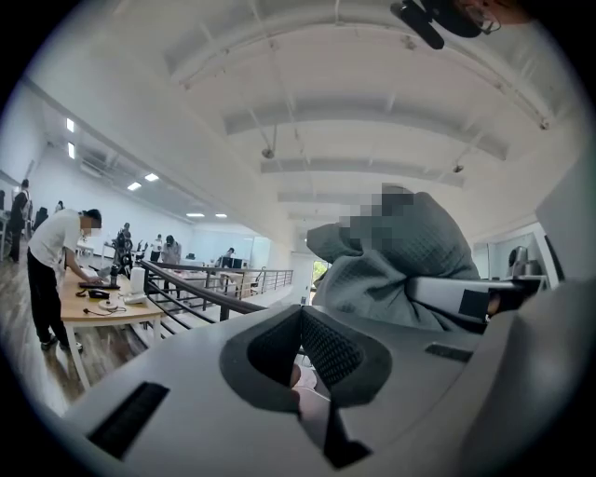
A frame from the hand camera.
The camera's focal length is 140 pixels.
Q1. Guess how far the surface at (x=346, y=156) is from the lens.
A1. ~282.5cm

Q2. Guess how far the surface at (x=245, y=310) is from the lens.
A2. ~84.4cm

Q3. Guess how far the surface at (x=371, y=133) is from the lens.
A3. ~209.6cm

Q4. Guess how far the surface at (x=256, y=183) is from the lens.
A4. ~357.0cm

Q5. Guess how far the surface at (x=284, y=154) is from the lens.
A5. ~295.5cm

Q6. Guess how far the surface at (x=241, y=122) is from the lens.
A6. ~199.4cm

